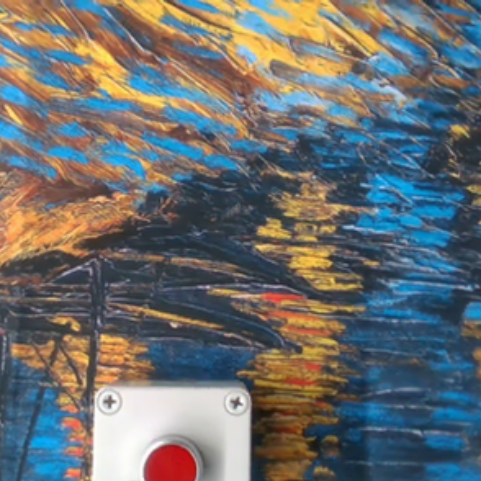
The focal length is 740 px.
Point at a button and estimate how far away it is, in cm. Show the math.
Location: (174, 468)
Opposite edges: (143, 471), (198, 471)
Span in the image = 198 − 143 = 55 px
Real span ≈ 2.3 cm
Distance from the camera = focal length × real span / span in the image = 740 × 2.3 / 55 = 30.9 cm
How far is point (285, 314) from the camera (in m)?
0.402
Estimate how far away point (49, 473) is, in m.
0.395
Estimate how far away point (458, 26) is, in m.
0.414
